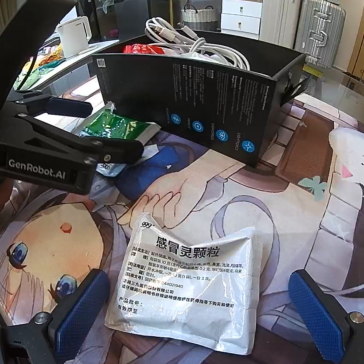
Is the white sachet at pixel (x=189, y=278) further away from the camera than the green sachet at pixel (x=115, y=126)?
no

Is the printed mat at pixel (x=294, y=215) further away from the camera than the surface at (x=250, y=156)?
no

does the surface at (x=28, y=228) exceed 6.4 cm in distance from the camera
yes

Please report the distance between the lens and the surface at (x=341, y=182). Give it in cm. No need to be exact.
Roughly 14 cm.

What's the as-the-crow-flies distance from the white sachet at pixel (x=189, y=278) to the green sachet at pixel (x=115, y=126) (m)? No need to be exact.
I get 0.14 m.

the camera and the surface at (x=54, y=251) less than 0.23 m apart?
yes

